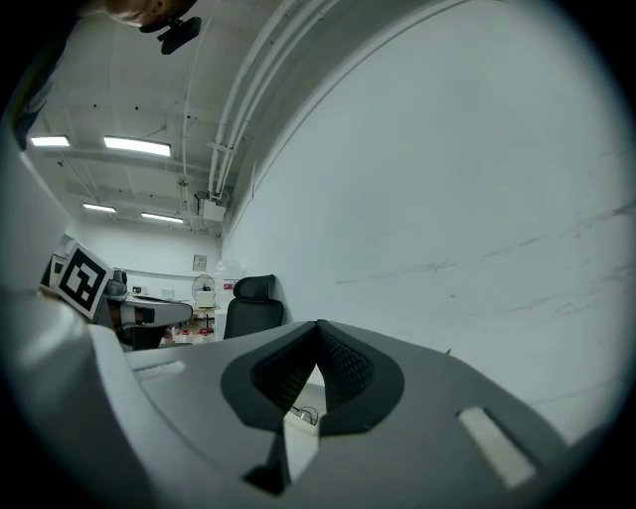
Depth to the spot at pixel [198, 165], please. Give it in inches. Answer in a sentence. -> Looking through the camera, the spot at pixel [198, 165] is about 91.2 inches away.
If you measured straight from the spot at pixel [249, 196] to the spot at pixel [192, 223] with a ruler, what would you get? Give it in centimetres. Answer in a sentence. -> distance from the spot at pixel [249, 196] to the spot at pixel [192, 223] is roughly 358.6 centimetres
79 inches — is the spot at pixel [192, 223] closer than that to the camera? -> No.
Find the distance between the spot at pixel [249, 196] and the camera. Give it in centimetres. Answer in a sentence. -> The distance from the camera to the spot at pixel [249, 196] is 173.2 centimetres.
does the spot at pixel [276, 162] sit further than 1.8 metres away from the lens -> No.
